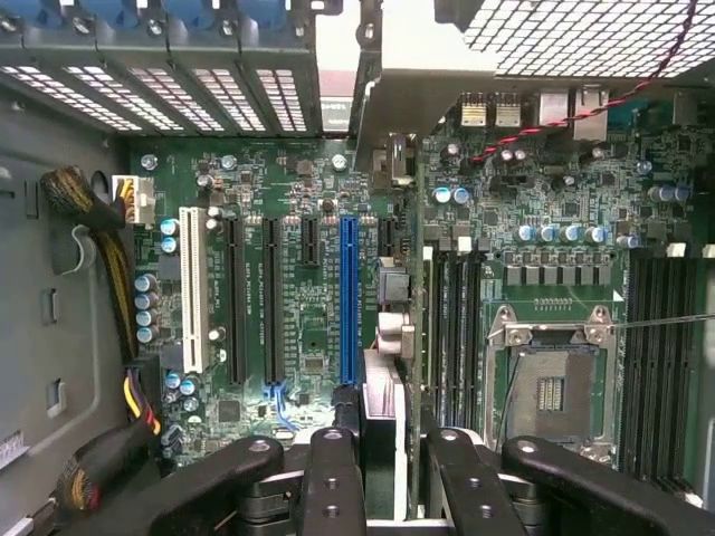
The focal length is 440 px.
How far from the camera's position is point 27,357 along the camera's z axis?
165mm

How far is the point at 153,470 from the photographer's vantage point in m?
0.221

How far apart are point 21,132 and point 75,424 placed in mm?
124

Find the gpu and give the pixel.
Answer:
(384, 334)

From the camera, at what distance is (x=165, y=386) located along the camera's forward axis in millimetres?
236

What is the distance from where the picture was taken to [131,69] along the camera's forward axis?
0.139 meters

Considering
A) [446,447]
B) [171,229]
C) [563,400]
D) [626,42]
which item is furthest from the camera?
[563,400]

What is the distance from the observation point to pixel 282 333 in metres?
0.239

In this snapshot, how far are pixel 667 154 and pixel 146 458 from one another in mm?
321

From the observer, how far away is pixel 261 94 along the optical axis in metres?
0.164

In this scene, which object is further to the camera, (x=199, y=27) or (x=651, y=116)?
(x=651, y=116)

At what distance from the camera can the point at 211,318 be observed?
0.237 m

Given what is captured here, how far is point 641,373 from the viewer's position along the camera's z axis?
0.251 meters

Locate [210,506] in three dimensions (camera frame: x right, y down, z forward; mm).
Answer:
(-29, 46, 87)

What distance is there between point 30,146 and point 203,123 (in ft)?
0.230

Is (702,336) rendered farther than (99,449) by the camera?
Yes

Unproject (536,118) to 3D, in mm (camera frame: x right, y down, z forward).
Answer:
(89, -77, 217)

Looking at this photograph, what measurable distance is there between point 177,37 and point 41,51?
1.57 inches
